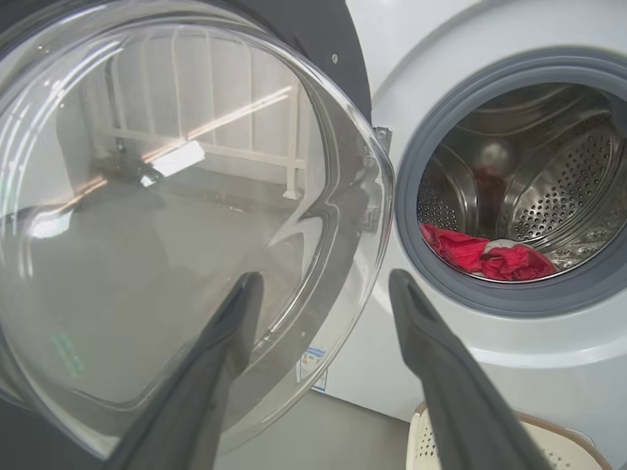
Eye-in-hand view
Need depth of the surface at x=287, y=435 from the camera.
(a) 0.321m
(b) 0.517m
b

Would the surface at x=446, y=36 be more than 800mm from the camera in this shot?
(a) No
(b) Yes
a

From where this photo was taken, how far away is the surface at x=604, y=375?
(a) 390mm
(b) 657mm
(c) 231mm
a

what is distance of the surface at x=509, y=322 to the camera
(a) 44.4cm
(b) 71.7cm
a

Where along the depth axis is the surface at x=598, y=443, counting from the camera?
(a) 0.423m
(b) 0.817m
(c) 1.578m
a

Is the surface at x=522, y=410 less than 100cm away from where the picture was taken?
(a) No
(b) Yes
b

